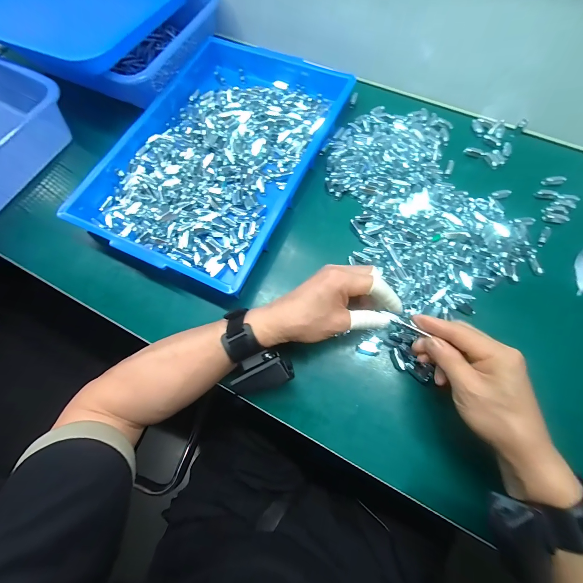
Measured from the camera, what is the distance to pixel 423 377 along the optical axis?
0.341 m

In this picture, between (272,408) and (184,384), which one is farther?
(272,408)

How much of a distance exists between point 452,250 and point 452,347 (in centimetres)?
16.2

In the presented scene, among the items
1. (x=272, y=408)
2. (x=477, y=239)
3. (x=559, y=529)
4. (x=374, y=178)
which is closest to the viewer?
(x=559, y=529)

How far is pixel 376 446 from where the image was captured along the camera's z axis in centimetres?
32.6

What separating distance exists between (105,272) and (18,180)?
230 mm

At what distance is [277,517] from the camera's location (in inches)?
15.96

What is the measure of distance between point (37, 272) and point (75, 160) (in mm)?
221

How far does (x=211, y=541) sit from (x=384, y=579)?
0.238 metres

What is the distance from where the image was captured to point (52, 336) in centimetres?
69.7

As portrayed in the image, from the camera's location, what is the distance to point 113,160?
435 millimetres

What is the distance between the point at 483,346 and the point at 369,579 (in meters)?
0.349

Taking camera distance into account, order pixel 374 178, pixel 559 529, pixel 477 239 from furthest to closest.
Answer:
1. pixel 374 178
2. pixel 477 239
3. pixel 559 529

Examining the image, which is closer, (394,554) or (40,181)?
(394,554)

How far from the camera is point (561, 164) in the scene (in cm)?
44.4

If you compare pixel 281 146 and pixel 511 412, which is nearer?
pixel 511 412

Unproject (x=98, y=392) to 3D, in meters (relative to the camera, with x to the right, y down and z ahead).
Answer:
(-0.210, 0.110, 0.309)

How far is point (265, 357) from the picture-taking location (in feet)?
1.047

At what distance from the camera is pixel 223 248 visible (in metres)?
0.404

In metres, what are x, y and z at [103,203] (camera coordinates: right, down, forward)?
(-0.295, -0.139, 0.446)

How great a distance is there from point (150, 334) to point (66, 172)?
36.2 centimetres

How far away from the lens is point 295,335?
0.303m

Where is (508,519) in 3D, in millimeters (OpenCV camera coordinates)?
(170, 179, 223)
